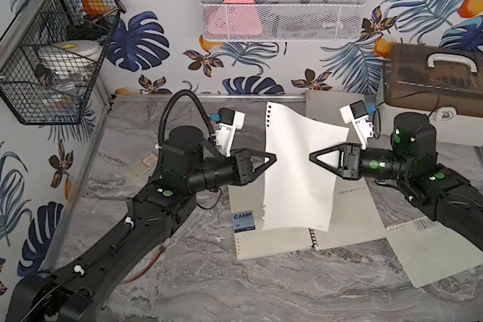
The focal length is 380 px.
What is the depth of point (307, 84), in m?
1.248
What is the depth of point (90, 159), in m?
1.145
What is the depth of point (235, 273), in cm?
88.6
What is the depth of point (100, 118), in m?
1.248
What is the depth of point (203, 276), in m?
0.882
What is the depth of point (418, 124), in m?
0.627
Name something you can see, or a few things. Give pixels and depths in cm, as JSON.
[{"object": "black wire basket", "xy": [46, 68], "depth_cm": 83.6}, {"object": "pink triangle ruler", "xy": [227, 19], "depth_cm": 89.2}]
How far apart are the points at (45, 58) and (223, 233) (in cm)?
56.0
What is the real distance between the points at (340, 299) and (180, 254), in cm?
38.6
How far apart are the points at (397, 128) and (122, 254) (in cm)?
46.2
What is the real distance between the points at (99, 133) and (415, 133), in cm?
97.8
